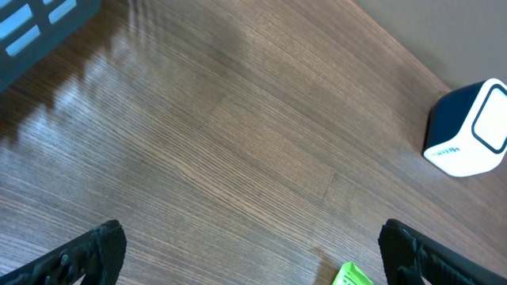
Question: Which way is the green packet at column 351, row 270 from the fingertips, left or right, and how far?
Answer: 10.5cm to the right or so.

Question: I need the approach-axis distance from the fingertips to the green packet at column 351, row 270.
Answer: Something like 11.5cm.

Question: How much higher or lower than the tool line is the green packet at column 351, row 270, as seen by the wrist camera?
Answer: Around 17.0cm down, I think.

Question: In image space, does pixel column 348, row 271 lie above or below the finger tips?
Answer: Pixel column 348, row 271 appears below the finger tips in the frame.

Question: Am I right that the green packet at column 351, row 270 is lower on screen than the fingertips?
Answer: Yes.

